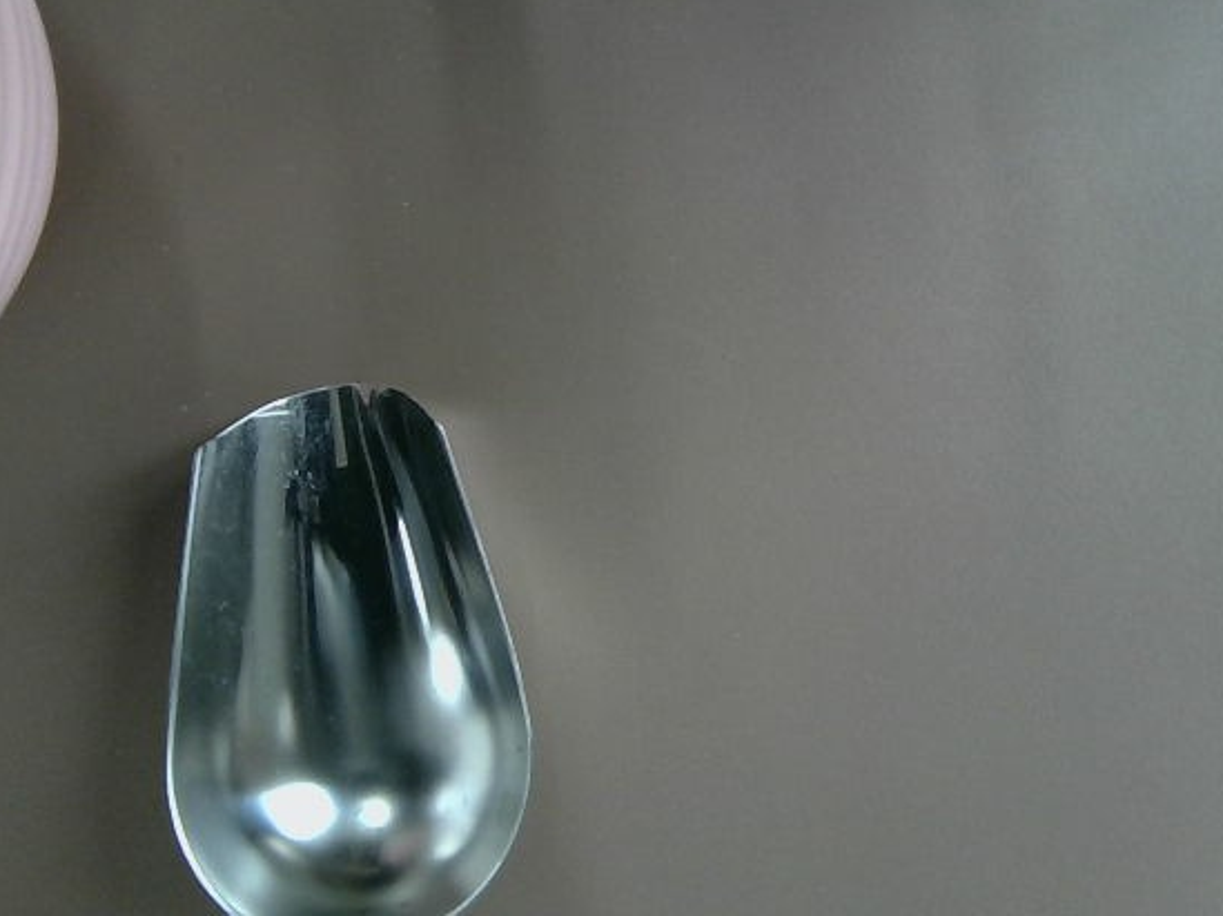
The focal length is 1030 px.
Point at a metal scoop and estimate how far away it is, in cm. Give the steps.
Pixel: (348, 725)
Edges: (174, 650), (511, 650)
Size in the image = 511 - 174 = 337 px
True size ≈ 9.1 cm
Depth = focal length · true size / size in the image = 1030 · 9.1 / 337 = 27.8 cm
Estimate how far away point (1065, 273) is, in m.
0.30
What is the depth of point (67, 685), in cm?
31.0
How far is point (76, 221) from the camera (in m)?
0.30
